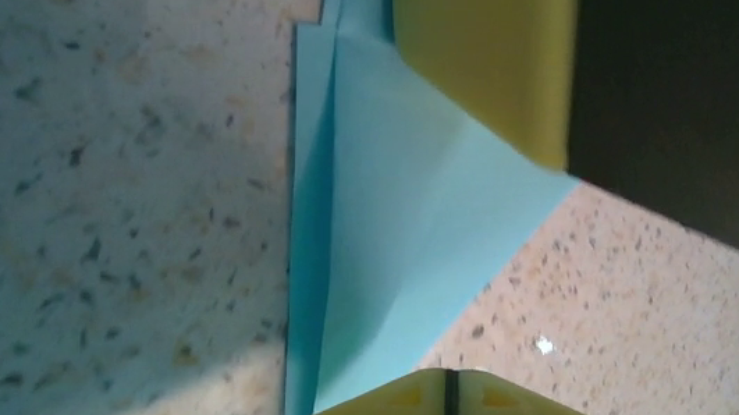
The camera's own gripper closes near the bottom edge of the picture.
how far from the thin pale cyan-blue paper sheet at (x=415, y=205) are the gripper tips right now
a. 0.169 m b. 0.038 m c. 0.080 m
b.

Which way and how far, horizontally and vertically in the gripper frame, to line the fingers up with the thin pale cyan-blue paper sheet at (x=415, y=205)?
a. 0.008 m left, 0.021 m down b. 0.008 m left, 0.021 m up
b.

